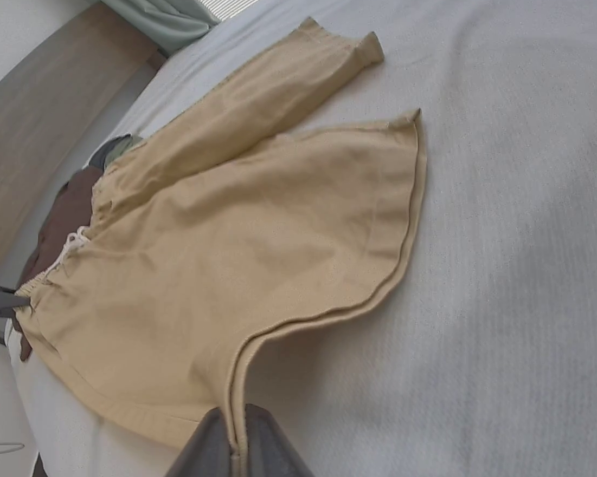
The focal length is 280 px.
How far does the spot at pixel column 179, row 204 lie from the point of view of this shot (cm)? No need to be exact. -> 22 cm.
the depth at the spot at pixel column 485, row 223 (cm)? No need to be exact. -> 12 cm.
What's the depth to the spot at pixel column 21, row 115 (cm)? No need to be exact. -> 65 cm.
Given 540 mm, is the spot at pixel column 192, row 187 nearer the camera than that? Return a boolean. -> True
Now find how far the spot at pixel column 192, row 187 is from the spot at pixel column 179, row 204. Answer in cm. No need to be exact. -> 2 cm.
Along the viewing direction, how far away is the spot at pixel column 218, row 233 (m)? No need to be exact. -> 0.19 m.
